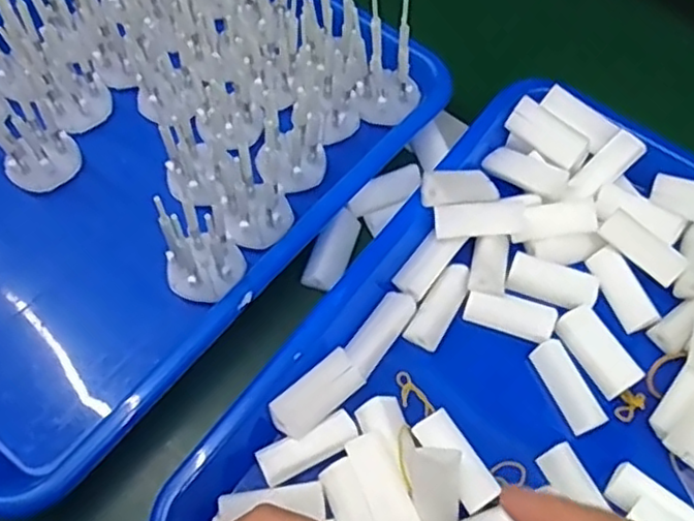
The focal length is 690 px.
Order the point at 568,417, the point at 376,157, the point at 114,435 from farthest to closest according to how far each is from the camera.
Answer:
the point at 376,157, the point at 568,417, the point at 114,435

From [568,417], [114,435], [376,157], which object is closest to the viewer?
[114,435]

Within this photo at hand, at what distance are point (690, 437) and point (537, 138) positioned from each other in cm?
17.8

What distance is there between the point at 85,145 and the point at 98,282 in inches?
3.50

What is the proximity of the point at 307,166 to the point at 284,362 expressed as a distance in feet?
0.407

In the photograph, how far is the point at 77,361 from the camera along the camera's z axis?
347 millimetres

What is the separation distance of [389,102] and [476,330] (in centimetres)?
14.7

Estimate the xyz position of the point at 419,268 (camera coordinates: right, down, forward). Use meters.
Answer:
(0.038, 0.004, 0.360)

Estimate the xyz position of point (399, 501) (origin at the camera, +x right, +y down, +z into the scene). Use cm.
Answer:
(2.3, 10.4, 29.7)

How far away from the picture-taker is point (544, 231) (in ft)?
1.193

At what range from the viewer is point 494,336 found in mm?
356

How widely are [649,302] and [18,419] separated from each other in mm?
319

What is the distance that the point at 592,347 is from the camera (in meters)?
0.344

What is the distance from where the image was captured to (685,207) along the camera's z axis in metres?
0.367

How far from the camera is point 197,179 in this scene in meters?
0.367

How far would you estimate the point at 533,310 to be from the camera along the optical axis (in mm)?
348

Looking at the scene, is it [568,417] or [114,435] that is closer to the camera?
[114,435]

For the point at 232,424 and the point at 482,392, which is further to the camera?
the point at 482,392

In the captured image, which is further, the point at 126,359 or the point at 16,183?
the point at 16,183

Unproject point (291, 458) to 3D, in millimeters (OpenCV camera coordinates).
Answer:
(-24, 87, 306)

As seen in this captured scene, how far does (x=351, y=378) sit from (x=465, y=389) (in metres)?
0.060

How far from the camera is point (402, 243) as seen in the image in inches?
14.01

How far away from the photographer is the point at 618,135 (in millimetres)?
380
